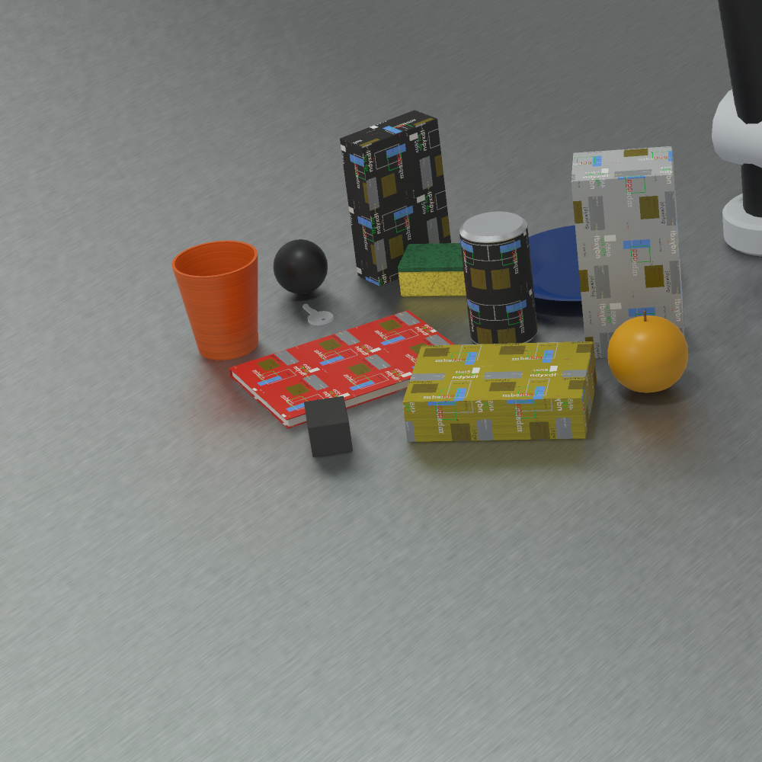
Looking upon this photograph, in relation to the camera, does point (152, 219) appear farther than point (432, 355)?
Yes

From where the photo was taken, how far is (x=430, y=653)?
2.04 metres

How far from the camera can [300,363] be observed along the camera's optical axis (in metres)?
2.50

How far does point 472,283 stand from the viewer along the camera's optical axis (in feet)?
8.13

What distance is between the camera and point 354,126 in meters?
3.08

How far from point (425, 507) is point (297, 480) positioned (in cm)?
13.5

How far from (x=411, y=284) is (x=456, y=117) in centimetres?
49.3

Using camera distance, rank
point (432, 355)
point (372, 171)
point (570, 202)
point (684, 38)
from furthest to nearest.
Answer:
point (684, 38) > point (570, 202) > point (372, 171) > point (432, 355)

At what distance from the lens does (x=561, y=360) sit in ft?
7.79

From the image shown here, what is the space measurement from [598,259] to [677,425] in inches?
7.42

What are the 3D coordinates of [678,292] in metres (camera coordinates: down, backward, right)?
(-0.084, -2.422, 0.281)

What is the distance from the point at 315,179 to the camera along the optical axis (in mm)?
2944

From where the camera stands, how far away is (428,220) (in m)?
2.68

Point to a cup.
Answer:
[220, 296]

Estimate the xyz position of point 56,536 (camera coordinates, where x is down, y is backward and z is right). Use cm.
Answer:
(13.8, -227.6, -28.8)

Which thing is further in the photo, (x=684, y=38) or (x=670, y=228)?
(x=684, y=38)

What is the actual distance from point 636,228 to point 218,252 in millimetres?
440

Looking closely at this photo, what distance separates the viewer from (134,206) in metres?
2.94
